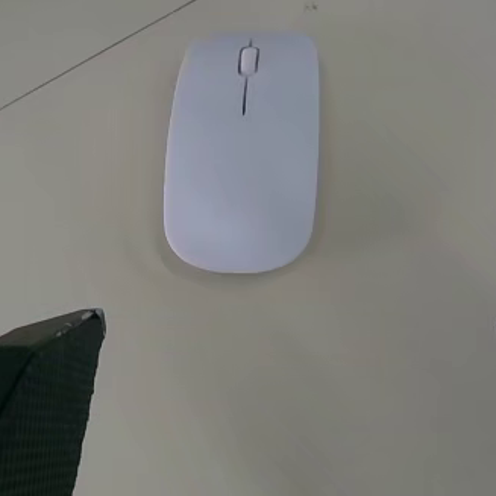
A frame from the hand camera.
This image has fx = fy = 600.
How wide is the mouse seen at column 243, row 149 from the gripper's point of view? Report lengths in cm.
6.8 cm
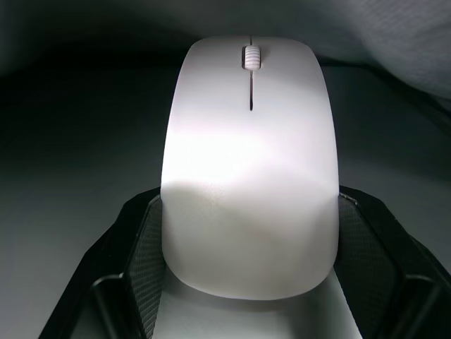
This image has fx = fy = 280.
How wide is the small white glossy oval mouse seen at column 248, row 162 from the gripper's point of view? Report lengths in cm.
5.1 cm
